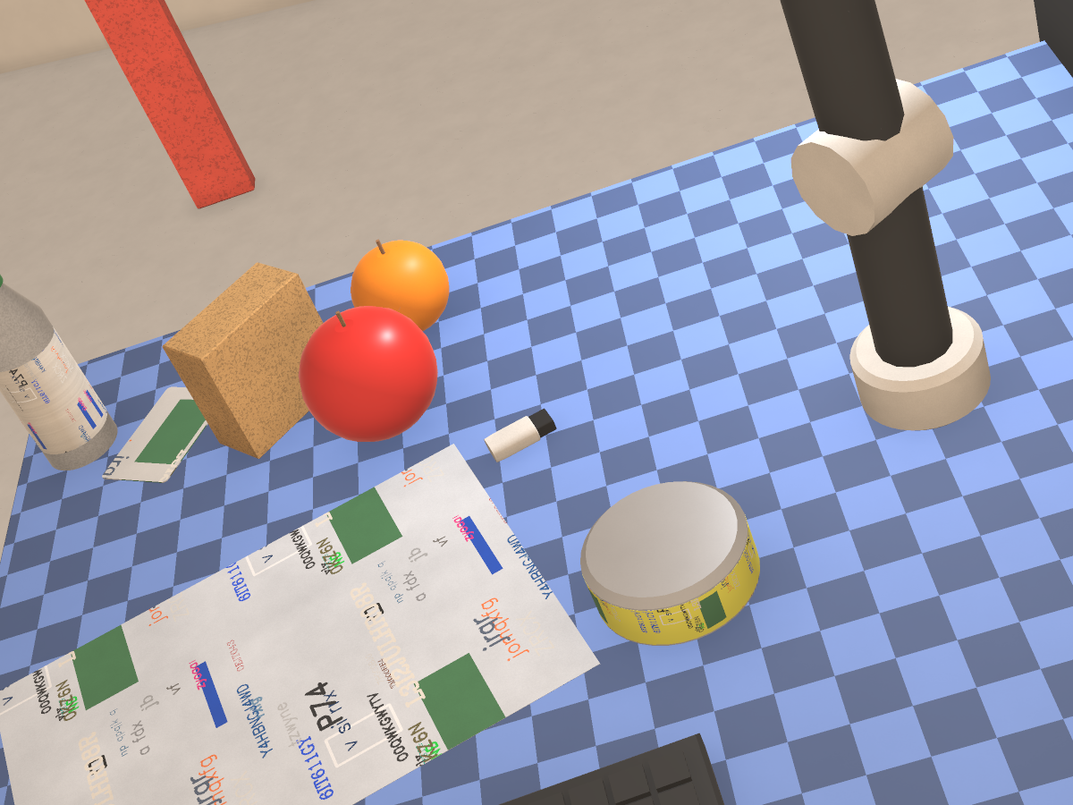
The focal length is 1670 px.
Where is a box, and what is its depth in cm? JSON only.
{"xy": [249, 358], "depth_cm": 100.7}
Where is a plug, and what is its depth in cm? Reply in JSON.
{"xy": [519, 435], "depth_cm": 95.2}
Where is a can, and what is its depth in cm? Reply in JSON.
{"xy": [671, 563], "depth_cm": 80.4}
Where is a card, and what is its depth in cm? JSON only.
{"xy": [159, 440], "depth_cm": 108.0}
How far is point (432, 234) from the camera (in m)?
2.85
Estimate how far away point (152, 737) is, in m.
0.88
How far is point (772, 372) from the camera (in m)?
0.94
